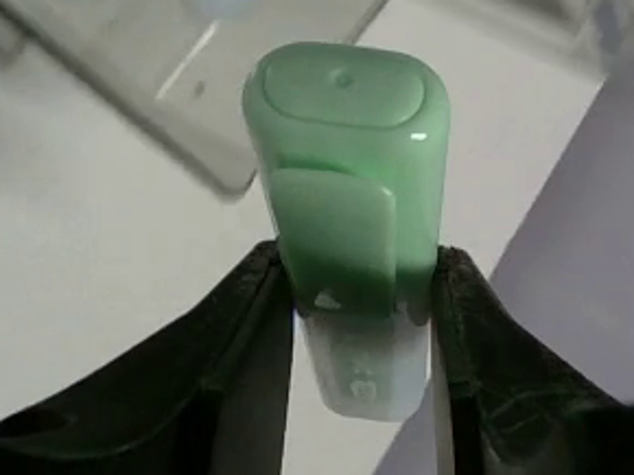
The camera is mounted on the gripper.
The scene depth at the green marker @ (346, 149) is 10.6 centimeters.
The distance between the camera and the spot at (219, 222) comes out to 41.3 centimeters.
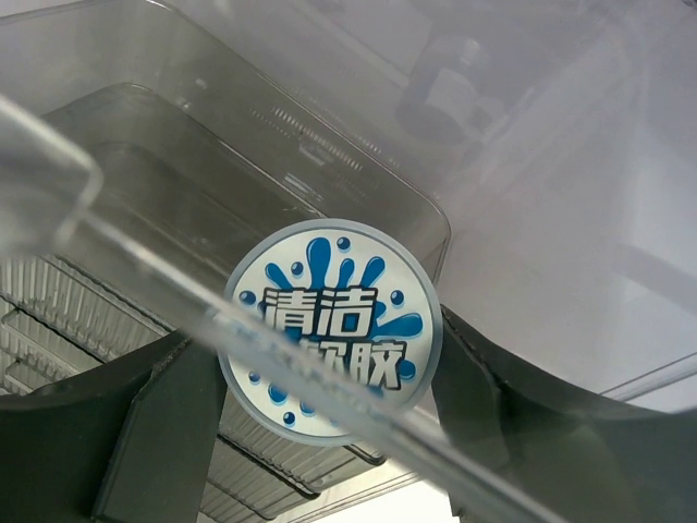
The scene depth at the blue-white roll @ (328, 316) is 11.8 centimeters.
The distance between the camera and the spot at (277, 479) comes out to 19.6 centimeters.
